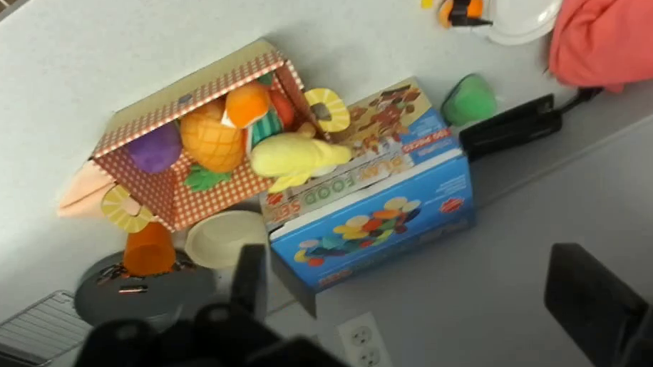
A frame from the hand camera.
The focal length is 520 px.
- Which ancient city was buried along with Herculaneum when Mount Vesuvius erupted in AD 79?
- Pompeii was buried along with Herculaneum.
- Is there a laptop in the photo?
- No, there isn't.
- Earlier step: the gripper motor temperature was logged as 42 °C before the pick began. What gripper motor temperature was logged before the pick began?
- The logged gripper motor temperature was 42 °C.
- Distance of the blue play-food box at (374,214) from the lens (inches)? Format: JSON
- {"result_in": 28}
- Could you tell me how far apart the checkered basket at (185,88) and the coral cloth at (645,11) really are (inches)? Format: JSON
- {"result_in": 25}
- For this image, determine the depth of the spot at pixel (82,157). In inches, please. Format: JSON
- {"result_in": 29}
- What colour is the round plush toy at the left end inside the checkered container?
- Purple
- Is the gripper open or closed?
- The gripper is open.
- Judging from the image, how far is the blue play-food box at (374,214) from the toy pineapple at (212,139) (inches)? Format: JSON
- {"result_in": 9}
